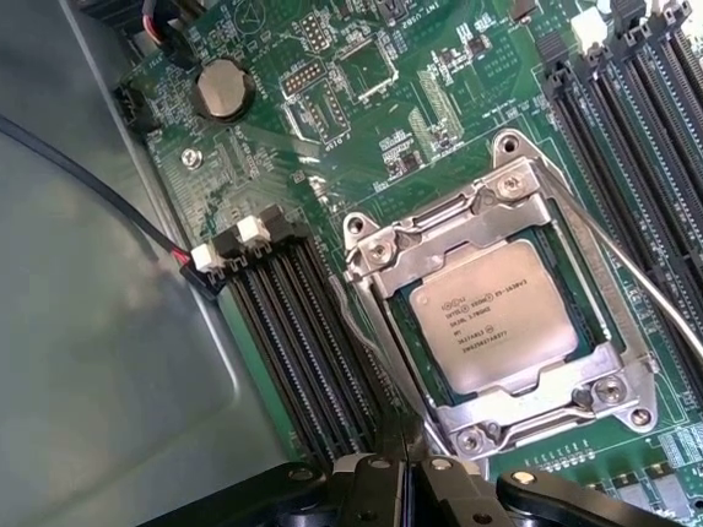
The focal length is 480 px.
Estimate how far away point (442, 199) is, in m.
0.15
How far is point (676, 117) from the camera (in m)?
0.14
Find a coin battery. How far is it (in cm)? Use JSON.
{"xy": [222, 88], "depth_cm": 17.2}
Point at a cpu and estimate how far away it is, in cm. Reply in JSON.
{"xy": [496, 315], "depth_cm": 15.1}
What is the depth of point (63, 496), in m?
0.11
